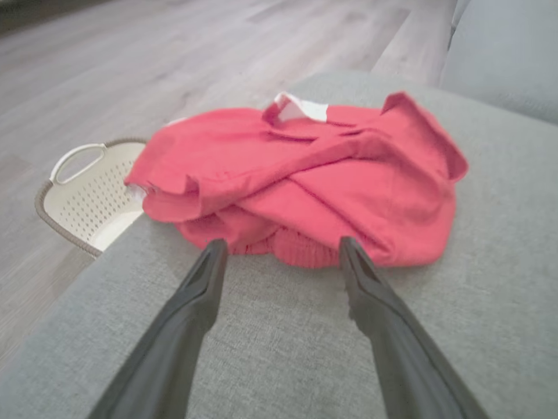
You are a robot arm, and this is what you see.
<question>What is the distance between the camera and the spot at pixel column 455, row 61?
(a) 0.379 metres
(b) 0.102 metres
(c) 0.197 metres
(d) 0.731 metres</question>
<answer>(d)</answer>
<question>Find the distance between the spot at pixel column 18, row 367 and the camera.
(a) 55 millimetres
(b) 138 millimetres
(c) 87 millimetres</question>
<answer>(b)</answer>
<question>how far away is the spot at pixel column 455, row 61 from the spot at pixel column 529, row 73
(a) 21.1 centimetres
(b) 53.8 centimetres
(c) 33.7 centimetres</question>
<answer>(c)</answer>
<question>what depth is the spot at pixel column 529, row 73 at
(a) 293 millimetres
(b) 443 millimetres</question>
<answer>(b)</answer>
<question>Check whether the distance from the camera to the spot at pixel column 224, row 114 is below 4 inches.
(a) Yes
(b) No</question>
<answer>(b)</answer>
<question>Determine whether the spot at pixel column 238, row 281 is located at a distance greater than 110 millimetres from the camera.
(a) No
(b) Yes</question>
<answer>(b)</answer>
